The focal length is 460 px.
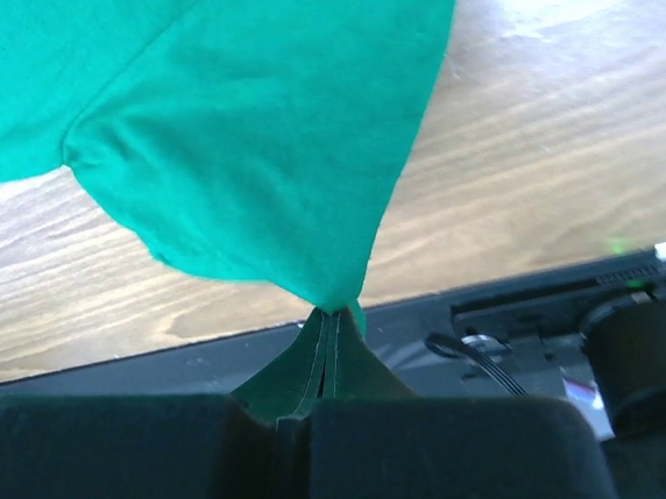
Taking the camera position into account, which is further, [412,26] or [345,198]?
[345,198]

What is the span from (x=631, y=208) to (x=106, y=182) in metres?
0.253

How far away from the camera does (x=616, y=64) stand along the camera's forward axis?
0.549 ft

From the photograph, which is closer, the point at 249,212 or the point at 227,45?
the point at 227,45

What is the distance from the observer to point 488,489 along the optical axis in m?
0.029

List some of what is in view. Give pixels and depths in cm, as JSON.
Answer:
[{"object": "green t-shirt", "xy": [245, 127], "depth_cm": 20.3}]

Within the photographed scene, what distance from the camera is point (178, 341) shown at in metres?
0.328

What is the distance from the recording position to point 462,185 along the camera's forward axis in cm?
21.2

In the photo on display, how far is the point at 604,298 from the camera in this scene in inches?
9.26

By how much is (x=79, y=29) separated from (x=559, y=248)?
23.8 cm

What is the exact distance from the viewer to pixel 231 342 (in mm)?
321

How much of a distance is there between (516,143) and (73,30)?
188 millimetres

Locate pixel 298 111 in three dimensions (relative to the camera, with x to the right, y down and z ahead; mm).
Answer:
(-14, -59, 195)

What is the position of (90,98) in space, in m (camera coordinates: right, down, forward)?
(-0.107, -0.067, 0.206)

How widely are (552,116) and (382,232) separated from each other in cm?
9.5

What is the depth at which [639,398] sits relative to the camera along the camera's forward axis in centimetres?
20.1

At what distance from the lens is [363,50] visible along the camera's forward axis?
0.175 m
